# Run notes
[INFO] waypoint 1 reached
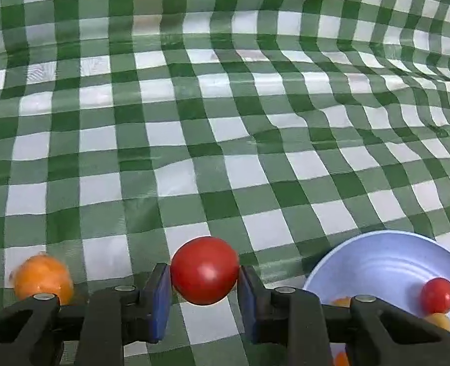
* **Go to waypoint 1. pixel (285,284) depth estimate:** 222 millimetres
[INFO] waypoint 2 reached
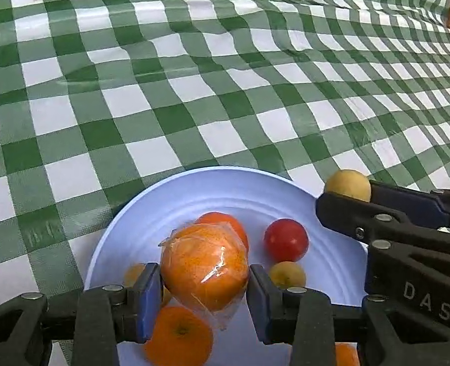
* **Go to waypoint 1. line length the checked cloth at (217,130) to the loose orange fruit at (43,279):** 187 millimetres
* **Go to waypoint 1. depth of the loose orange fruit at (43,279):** 173 millimetres
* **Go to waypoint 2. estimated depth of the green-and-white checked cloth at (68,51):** 247 millimetres
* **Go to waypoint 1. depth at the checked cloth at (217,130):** 298 millimetres
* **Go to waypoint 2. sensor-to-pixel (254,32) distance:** 335 millimetres
